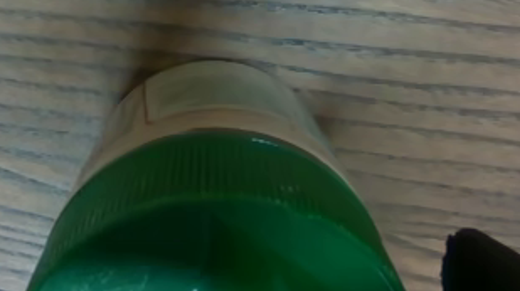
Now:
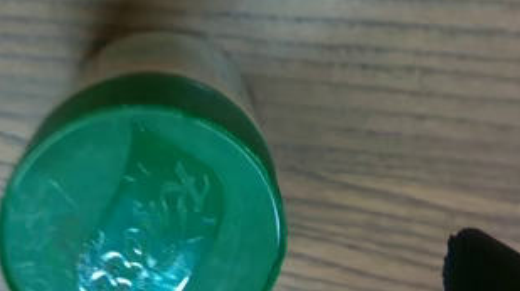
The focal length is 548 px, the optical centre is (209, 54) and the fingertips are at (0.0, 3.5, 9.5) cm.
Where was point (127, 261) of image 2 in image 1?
out of view
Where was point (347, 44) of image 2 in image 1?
[446, 83]
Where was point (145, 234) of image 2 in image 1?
out of view
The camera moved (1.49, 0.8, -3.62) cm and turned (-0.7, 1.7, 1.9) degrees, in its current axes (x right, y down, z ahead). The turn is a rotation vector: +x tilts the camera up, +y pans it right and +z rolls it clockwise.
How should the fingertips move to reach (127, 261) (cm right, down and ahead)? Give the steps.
In image 1: out of view, so can't triangulate
Estimated depth ≈ 11.5 cm
Right of the camera = (x - centre x) * depth / focal length = (127 - 209) * 11.5 / 548 = -1.7 cm
Down from the camera = (y - centre y) * depth / focal length = (261 - 54) * 11.5 / 548 = 4.3 cm
Offset = (right, down, depth) - fingertips = (-1.7, 4.3, 11.5) - (0.0, 3.5, 9.5) = (-1.7, 0.8, 2.0) cm
Between the fingers? maybe
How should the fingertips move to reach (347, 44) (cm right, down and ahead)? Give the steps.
In image 1: (446, 83)
Lens distortion: small
With the camera's turn undone = (446, 83) rotated by (0.7, -1.7, -1.9) degrees = (428, 68)
Shift in x = 428 - 347 = 81 px
Pixels from centre = 428 - 209 = 219 px
Depth = (focal length * move right - pixels from centre * move ahead) / shift = (548 * 1.49 - 219 * (-3.62)) / 81 = (816.52 - (-792.78)) / 81 = 1609.3 / 81 = 19.9 cm
Right of the camera = (x - centre x) * depth / focal length = (347 - 209) * 19.9 / 548 = 5.0 cm
Down from the camera = (y - centre y) * depth / focal length = (44 - 54) * 19.9 / 548 = -0.4 cm
Offset = (right, down, depth) - fingertips = (5.0, -0.4, 19.9) - (0.0, 3.5, 9.5) = (5.0, -3.9, 10.4) cm
Between the fingers? no
